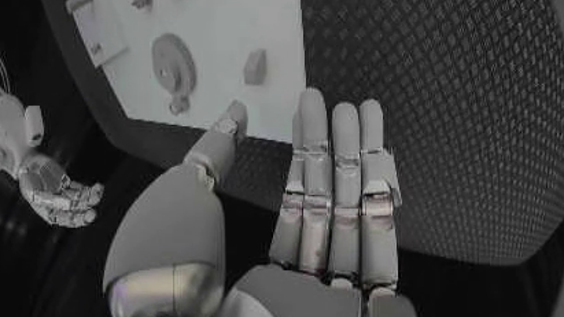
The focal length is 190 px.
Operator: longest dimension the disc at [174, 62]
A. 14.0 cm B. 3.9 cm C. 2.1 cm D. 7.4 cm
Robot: D. 7.4 cm
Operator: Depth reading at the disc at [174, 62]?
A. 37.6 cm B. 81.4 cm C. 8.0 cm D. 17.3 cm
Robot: D. 17.3 cm
